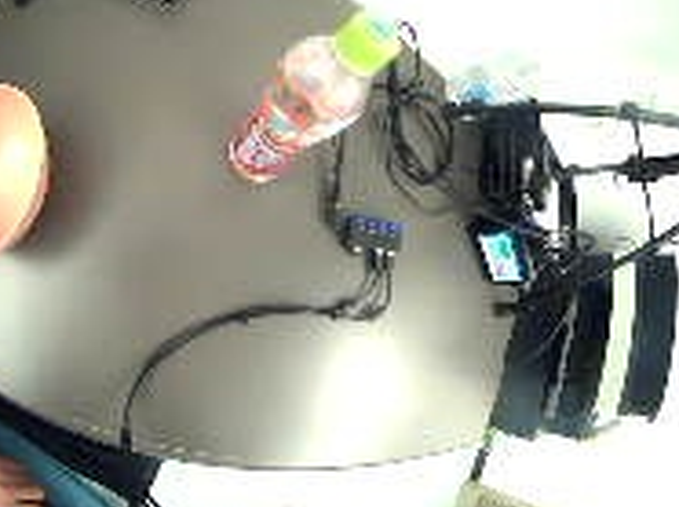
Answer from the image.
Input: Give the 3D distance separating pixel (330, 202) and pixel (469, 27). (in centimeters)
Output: Approximately 41.7 cm.
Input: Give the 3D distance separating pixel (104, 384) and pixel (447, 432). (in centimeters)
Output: Approximately 54.1 cm.
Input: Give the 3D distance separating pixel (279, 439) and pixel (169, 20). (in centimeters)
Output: Approximately 52.2 cm.
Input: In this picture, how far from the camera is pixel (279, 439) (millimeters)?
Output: 283 mm, roughly.
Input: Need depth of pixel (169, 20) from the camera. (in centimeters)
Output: 22.0 cm.
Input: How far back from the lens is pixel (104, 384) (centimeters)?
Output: 18.7 cm or so.
